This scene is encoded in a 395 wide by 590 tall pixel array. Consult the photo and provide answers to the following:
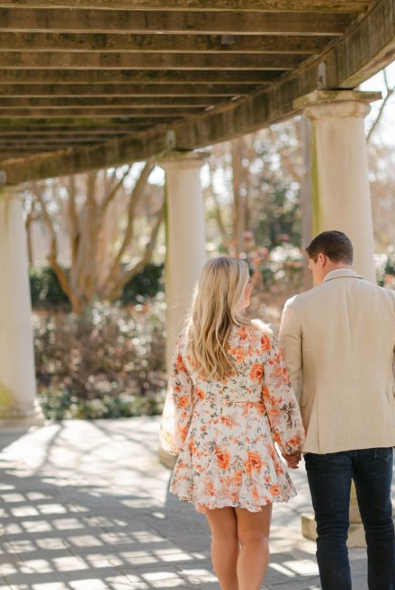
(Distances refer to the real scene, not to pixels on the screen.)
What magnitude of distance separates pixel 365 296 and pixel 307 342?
0.36 meters

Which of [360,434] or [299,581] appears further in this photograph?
[299,581]

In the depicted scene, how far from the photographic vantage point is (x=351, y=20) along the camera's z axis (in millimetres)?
6891

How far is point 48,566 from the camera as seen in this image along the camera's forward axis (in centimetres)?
705

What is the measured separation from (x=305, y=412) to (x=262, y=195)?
22.5m

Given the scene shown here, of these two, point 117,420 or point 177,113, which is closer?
point 177,113

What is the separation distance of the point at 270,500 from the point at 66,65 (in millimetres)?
4135

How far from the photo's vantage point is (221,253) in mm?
23650

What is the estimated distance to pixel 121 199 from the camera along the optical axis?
2654 centimetres

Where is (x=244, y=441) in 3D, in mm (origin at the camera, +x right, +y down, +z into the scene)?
(217, 677, 4876)

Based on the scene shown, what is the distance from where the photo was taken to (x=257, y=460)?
4.87m

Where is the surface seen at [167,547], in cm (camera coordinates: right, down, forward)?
(-21, 178, 745)

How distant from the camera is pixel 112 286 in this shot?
22.6 meters

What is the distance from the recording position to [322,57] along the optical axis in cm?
751

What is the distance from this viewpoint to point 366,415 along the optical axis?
499 centimetres

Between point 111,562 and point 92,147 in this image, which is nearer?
point 111,562

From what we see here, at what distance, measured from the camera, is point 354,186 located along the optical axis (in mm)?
7363

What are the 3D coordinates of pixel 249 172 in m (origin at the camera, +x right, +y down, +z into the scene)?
(1.27, -2.98, 25.51)

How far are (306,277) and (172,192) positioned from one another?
910 cm

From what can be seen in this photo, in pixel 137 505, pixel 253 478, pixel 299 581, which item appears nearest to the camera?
pixel 253 478

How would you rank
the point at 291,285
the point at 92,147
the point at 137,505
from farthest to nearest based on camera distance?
1. the point at 291,285
2. the point at 92,147
3. the point at 137,505

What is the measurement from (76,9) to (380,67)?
1981 mm

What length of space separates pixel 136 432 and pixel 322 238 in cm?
854
